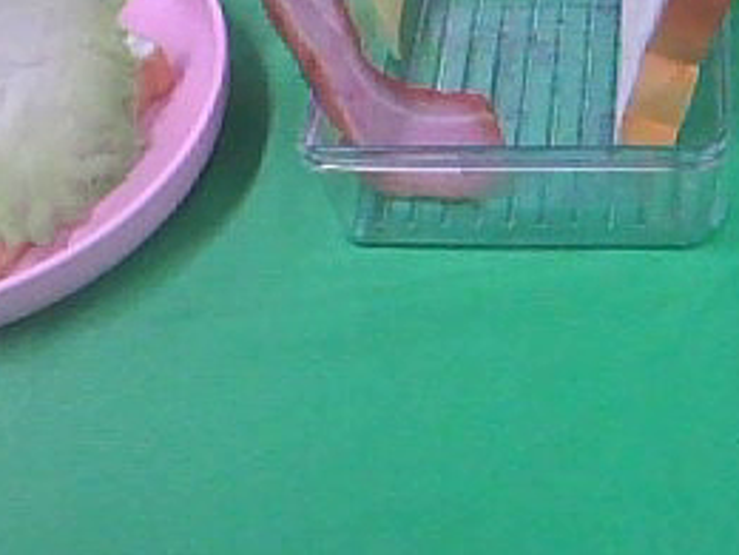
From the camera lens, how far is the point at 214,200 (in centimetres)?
49.6

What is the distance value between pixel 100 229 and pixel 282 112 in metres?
0.092

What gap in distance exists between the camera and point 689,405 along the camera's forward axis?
410 mm

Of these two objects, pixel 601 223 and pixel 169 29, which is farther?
pixel 169 29

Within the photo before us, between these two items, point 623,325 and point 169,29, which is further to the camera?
point 169,29

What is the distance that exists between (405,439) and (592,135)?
13.5 cm

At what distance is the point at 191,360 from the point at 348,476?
6.9cm

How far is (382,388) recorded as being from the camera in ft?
1.425

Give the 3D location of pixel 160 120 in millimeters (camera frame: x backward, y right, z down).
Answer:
(-513, -72, -55)

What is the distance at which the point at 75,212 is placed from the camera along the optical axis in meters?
0.492

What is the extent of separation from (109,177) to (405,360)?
12.8 centimetres

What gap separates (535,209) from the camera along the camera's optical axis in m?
0.454

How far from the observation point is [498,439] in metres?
0.415

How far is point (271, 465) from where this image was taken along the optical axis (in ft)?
1.389

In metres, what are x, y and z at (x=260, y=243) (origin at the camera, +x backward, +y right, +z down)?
(-0.481, -0.036, -0.011)

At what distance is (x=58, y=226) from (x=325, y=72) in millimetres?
108

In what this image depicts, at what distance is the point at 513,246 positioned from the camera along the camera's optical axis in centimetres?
46.2

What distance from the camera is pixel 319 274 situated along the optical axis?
0.468 meters

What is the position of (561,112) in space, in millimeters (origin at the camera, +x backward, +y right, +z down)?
(-497, 67, -58)
